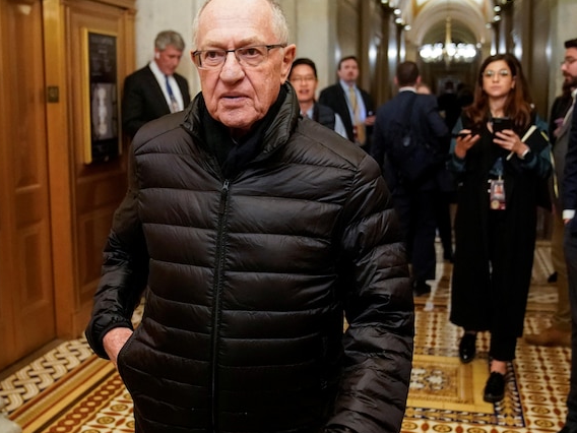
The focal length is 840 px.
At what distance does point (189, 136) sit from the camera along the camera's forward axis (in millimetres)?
2103

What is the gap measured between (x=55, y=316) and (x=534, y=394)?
3.38m

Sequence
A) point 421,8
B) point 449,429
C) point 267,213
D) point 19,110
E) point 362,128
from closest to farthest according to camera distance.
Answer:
point 267,213 < point 449,429 < point 19,110 < point 362,128 < point 421,8

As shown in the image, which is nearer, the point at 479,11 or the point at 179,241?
the point at 179,241

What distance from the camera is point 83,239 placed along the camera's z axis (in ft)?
20.5

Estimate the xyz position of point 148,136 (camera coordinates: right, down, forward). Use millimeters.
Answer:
(-365, -208, 2200)

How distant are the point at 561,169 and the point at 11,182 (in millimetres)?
3538

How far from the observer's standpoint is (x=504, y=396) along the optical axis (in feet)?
16.4

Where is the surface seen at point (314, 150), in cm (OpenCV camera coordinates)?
(6, -16, 200)

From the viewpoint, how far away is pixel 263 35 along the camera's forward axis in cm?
196

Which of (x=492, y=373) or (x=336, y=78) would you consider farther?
(x=336, y=78)

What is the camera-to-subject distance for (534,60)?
14897 millimetres

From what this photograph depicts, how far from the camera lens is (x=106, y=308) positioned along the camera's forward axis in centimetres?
222

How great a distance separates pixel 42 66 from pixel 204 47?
412 cm

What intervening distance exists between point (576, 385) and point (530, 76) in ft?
40.1

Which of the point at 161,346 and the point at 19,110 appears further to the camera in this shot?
the point at 19,110

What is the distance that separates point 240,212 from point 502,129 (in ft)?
10.4

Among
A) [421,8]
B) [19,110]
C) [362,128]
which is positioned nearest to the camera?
[19,110]

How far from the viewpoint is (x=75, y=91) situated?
604cm

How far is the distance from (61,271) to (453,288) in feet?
9.14

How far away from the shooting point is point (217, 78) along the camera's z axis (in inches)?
77.0

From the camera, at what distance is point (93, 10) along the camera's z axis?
248 inches

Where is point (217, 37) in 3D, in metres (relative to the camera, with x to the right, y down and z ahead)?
(-0.16, -0.41, 1.94)
